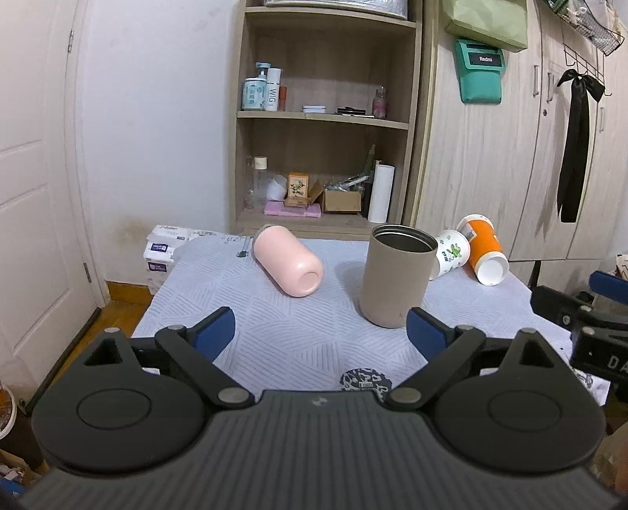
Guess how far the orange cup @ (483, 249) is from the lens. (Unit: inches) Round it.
The orange cup @ (483, 249) sits about 17 inches away.

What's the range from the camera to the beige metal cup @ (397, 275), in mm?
Roughly 296 millimetres from the viewpoint.

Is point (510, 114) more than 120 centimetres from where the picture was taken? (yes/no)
no

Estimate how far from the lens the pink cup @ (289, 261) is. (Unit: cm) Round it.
Depth: 36 centimetres.

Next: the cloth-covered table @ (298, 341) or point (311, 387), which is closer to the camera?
Point (311, 387).

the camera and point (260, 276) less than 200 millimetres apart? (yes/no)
no

